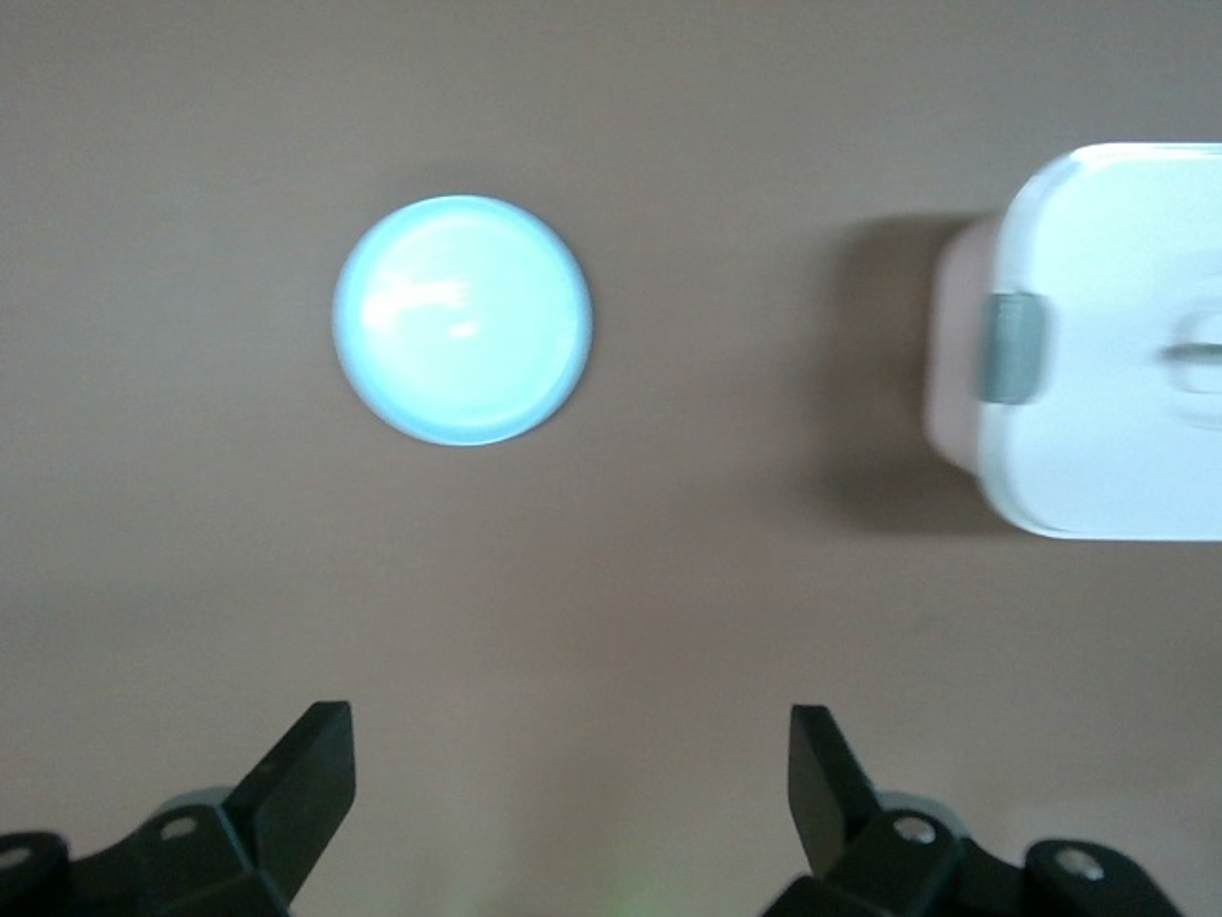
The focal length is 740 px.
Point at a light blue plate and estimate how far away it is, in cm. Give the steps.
Location: (461, 295)
Opposite edges: (335, 320), (590, 320)
Size in pixels = 590 - 335 = 255 px
Physical size ≈ 19.3 cm
Depth = focal length * physical size / size in pixels = 740 * 19.3 / 255 = 56.0 cm
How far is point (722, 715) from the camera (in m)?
0.646
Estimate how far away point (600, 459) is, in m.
0.597
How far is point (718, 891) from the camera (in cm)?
68.0
